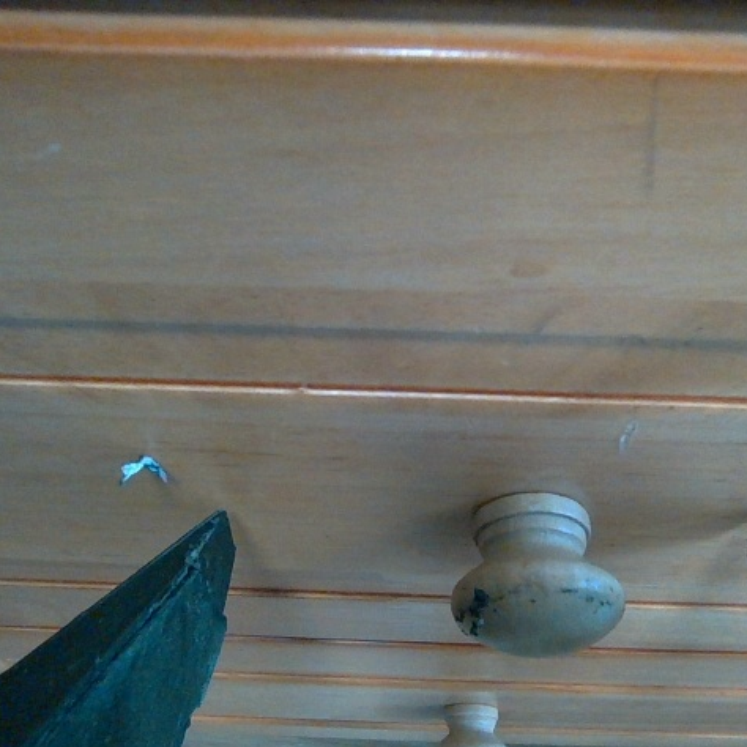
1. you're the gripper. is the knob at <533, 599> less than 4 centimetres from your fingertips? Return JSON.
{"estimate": true}
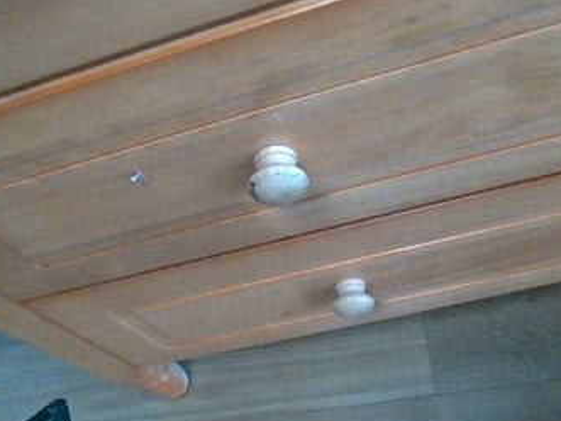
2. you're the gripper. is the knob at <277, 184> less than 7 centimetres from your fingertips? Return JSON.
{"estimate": false}
